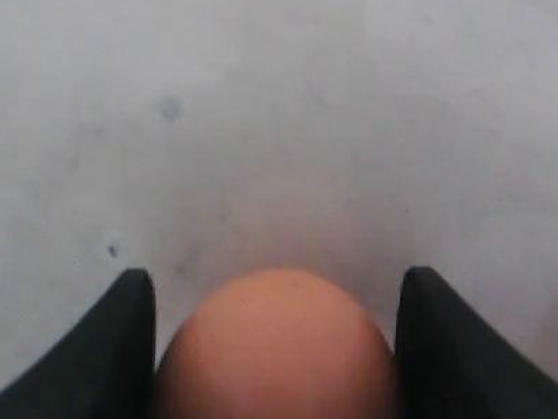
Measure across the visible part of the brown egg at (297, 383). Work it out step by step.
True size ~ 3.5 cm
Endpoints: (157, 383), (396, 383)
Size in pixels = 396 - 157 = 239 px
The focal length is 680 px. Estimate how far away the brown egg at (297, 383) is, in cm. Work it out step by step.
Depth = focal length * true size / size in pixels = 680 * 3.5 / 239 = 10.0 cm
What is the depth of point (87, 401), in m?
0.08
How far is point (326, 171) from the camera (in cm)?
12.9
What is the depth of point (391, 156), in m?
0.13
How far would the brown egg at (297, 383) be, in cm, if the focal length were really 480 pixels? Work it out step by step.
Depth = focal length * true size / size in pixels = 480 * 3.5 / 239 = 7.0 cm
